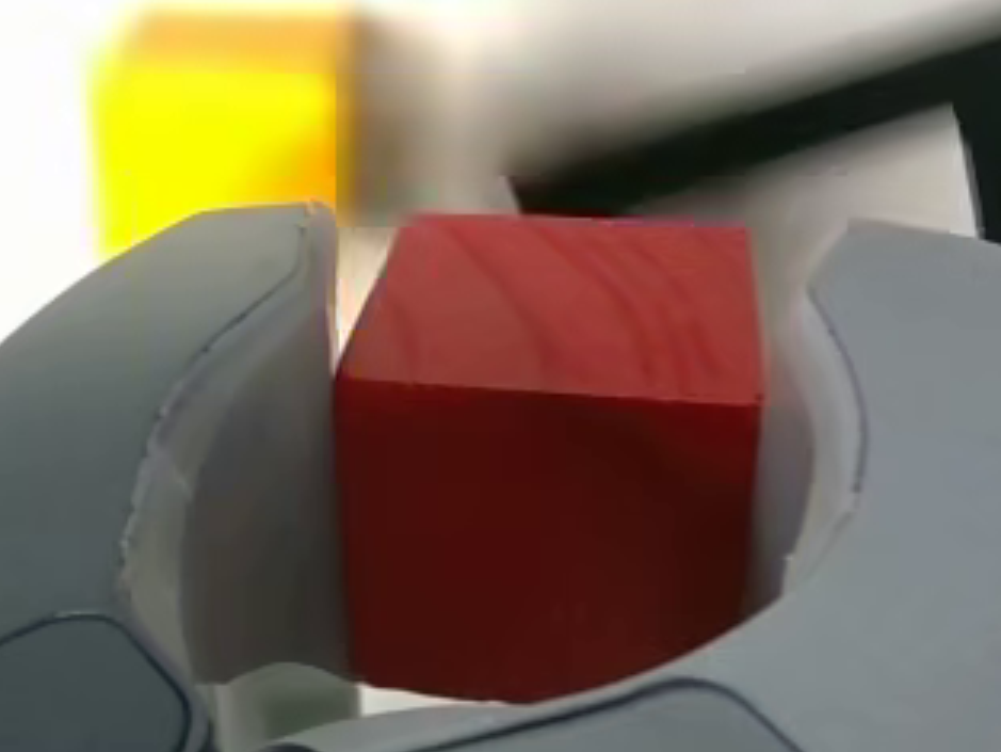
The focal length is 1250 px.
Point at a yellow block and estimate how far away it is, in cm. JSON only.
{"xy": [219, 104], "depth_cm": 19.0}
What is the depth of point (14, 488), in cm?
8.5
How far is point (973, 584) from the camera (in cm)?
6.7
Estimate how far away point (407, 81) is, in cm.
22.9
